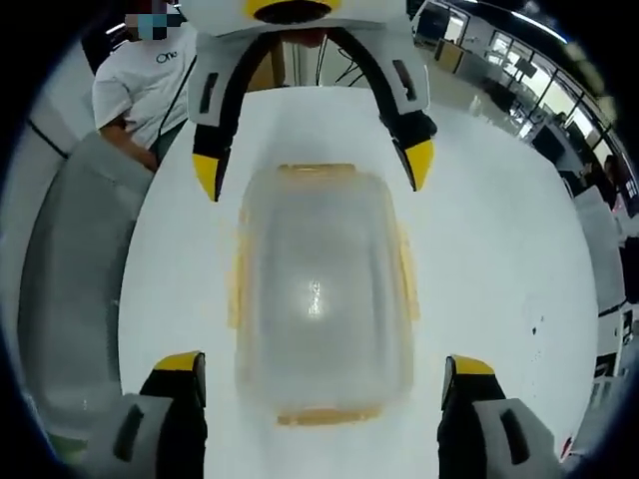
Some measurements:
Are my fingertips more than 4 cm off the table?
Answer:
Yep.
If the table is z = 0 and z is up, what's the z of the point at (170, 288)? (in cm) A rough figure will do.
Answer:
0 cm.
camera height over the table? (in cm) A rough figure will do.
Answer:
20 cm.
